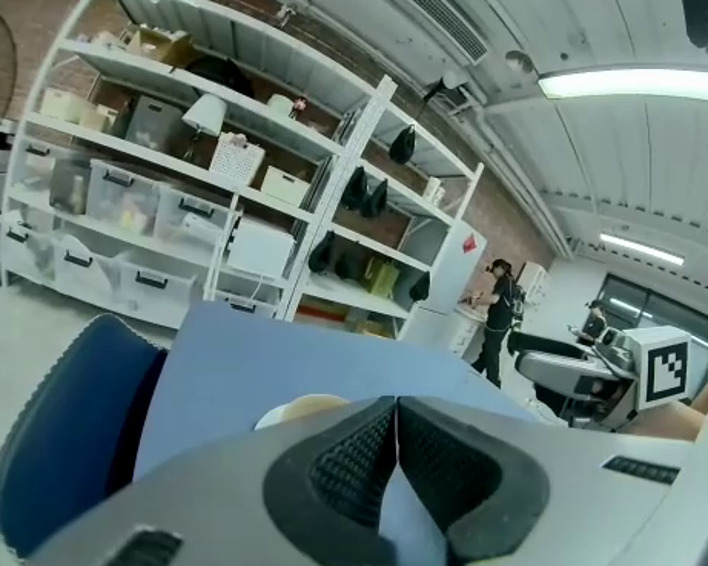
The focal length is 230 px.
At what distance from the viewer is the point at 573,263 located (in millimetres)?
3367

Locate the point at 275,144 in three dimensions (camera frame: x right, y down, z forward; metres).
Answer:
(-0.608, -1.024, 1.577)

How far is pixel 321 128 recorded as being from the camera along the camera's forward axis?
1.64m

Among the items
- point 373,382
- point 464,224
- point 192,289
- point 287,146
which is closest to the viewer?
point 373,382

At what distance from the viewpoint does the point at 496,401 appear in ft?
1.68

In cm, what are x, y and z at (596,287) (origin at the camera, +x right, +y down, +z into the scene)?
(448.0, 8.7, 294.3)

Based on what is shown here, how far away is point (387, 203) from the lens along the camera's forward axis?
2047mm

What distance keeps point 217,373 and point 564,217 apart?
452.4 cm

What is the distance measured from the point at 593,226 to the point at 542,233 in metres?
0.90

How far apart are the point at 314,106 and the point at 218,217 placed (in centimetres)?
118.4

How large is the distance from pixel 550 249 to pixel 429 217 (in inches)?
137.64

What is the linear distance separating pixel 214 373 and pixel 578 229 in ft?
15.99

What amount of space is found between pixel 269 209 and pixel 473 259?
1790mm

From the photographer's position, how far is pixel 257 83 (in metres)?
1.34

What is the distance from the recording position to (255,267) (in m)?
1.19

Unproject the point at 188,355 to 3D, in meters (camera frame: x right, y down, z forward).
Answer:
(-0.239, 0.101, 0.296)

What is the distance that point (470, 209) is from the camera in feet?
8.16

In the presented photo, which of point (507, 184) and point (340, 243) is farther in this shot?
point (507, 184)

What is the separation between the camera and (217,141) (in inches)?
56.26

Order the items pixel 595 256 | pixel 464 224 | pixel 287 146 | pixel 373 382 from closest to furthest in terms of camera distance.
pixel 373 382, pixel 287 146, pixel 464 224, pixel 595 256

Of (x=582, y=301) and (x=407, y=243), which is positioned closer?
(x=407, y=243)

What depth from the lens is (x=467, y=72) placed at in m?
1.33

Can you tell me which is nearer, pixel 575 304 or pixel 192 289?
pixel 192 289
